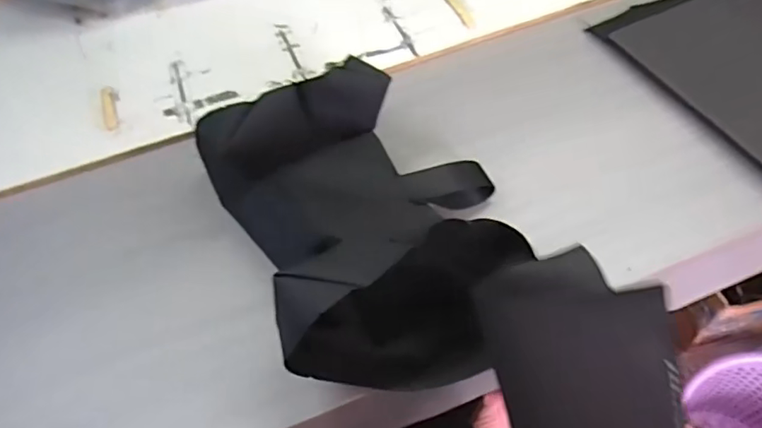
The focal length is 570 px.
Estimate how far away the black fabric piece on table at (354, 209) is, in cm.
39.5
